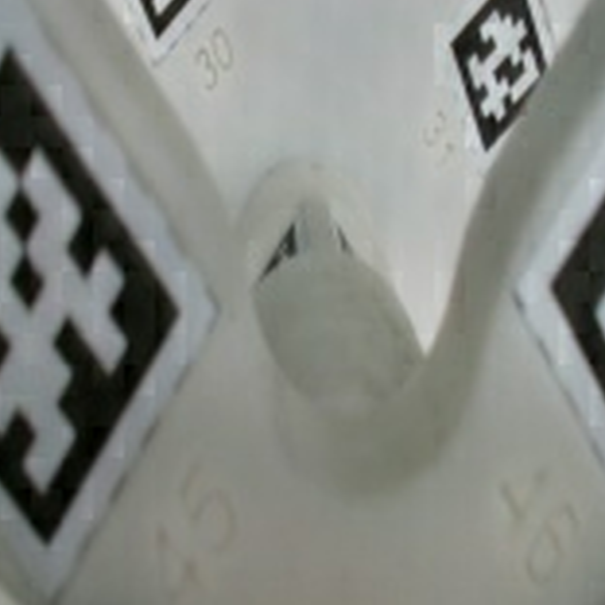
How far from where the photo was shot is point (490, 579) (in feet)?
0.20

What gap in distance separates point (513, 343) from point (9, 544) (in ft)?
0.15

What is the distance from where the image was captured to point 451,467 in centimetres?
5.7

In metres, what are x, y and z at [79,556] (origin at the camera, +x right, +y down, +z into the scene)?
(-0.020, 0.013, 0.057)

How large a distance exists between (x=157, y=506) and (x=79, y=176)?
0.059 feet

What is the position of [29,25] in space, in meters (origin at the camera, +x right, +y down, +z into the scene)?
(-0.021, -0.012, 0.047)

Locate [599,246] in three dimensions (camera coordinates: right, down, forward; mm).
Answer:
(26, -3, 53)

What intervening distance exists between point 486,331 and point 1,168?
1.63 inches

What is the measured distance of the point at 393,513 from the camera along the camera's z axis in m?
0.06

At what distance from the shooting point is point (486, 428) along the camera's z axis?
56 millimetres

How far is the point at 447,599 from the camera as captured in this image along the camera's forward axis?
0.197ft

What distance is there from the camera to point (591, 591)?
60 mm

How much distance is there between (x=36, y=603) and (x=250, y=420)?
0.02 m

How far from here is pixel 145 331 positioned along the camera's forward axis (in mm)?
53

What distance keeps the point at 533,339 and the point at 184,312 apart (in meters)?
0.03

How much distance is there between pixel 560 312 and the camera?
0.05 metres

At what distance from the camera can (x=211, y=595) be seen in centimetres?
5.9
